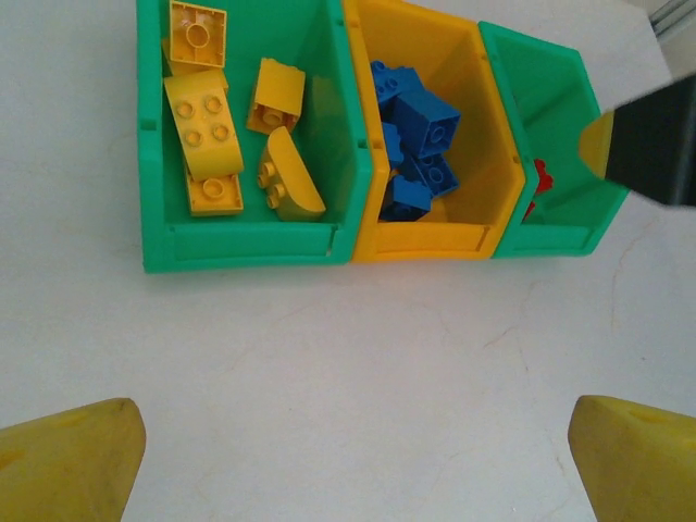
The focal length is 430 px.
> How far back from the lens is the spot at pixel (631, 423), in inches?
2.9
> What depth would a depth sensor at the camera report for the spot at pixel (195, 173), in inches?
10.1
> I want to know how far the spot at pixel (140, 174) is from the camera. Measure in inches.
7.7
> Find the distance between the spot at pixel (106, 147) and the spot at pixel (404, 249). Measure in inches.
7.8
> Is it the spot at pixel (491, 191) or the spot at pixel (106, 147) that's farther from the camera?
spot at pixel (491, 191)
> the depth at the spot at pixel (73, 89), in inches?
10.4
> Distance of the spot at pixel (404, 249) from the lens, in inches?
11.3
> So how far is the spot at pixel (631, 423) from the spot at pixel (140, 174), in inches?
7.9
